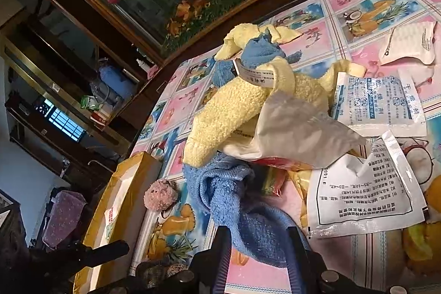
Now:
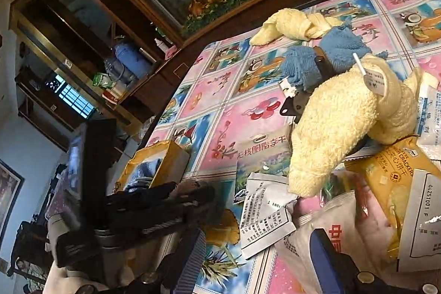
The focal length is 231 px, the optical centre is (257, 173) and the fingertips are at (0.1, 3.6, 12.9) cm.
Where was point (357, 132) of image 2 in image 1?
[241, 116]
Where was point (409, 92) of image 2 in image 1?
[309, 81]
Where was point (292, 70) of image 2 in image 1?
[218, 82]
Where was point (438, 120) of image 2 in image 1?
[350, 102]
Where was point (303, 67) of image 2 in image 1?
[224, 77]
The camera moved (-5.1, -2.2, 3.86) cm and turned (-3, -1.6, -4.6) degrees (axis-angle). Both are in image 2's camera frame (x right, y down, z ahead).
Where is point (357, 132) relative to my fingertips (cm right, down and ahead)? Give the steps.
Match in image 1: (241, 116)
Lens distortion: small
Corrected for the turn = (241, 116) rotated by (3, 1.6, 4.6) degrees = (252, 102)
Disparity in x = 252 − 357 = -105 px
Pixels from centre = 252 − 257 = -5 px
Depth = (focal length × move right − pixels from centre × move ahead) ÷ disparity = (231 × (-5.1) − (-5) × 3.86) ÷ (-105) = (-1178.1 − (-19.3)) ÷ (-105) = -1158.8 ÷ (-105) = 11.0 cm
Right of the camera ≈ 5.2 cm
Down from the camera ≈ -2.1 cm
From the fingertips = (right, down, depth) − fingertips = (5.2, -2.1, 11.0) − (0.1, 3.6, 12.9) = (5.1, -5.7, -1.9) cm
Would closing now pinch that exact spot? no
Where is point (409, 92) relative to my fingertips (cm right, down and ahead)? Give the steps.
Match in image 1: (309, 81)
Lens distortion: too large to triangulate
Estimated depth ≈ 12.1 cm
Right of the camera ≈ 10.1 cm
Down from the camera ≈ -5.3 cm
From the fingertips = (right, down, depth) − fingertips = (10.1, -5.3, 12.1) − (0.1, 3.6, 12.9) = (10.0, -8.9, -0.8) cm
Would closing now pinch that exact spot? no
